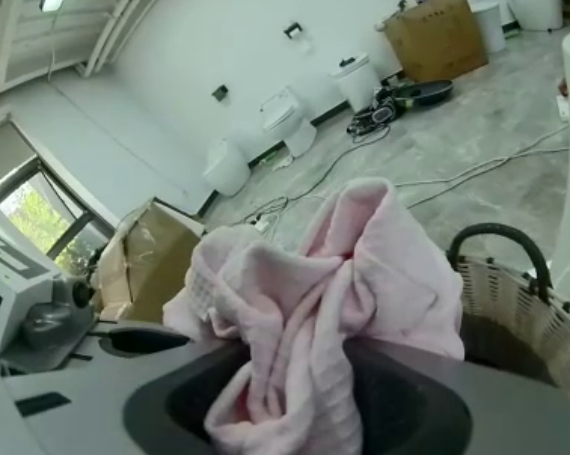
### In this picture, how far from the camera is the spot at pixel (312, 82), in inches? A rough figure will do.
Approximately 89 inches

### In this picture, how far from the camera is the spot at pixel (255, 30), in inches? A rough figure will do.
Approximately 77 inches

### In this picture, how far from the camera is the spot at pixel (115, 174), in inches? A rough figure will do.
Approximately 89 inches

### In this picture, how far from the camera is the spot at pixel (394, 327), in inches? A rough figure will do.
Approximately 3 inches

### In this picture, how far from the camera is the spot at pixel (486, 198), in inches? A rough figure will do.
Approximately 24 inches

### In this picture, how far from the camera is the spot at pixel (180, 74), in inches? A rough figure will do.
Approximately 94 inches

